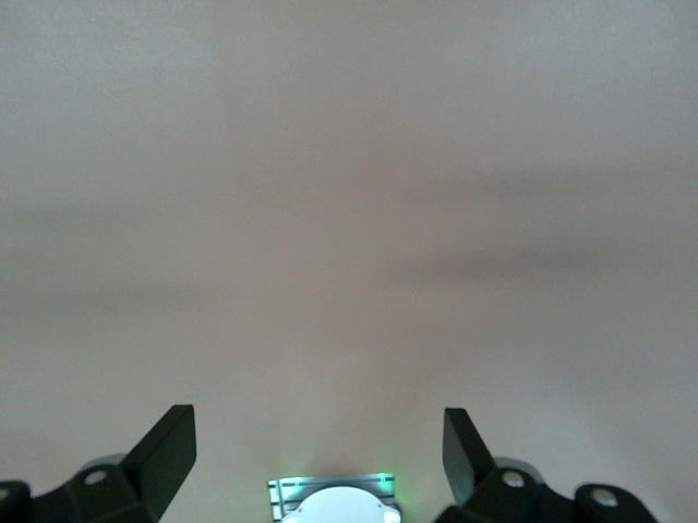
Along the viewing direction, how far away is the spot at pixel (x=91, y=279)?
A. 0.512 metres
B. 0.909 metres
A
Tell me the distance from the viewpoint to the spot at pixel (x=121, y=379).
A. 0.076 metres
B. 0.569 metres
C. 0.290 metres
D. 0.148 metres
B
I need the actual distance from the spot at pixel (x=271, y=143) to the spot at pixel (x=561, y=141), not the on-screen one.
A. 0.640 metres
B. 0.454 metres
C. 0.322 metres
C
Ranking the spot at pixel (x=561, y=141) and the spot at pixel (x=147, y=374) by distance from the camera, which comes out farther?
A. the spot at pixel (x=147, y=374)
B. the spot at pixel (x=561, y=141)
A
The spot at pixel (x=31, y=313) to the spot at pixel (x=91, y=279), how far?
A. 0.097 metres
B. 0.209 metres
A
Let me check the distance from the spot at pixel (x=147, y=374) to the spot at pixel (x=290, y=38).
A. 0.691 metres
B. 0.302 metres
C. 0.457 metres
C
